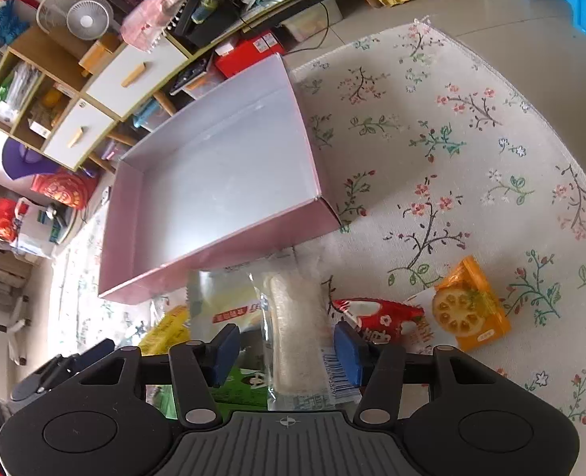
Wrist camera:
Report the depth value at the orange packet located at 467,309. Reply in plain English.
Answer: The orange packet located at 467,309 has a depth from the camera of 13.7cm.
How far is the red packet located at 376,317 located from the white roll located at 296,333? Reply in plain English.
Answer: Between the red packet located at 376,317 and the white roll located at 296,333, the distance is 4.5cm.
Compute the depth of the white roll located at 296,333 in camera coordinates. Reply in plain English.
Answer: Looking through the camera, the white roll located at 296,333 is about 15.7cm away.
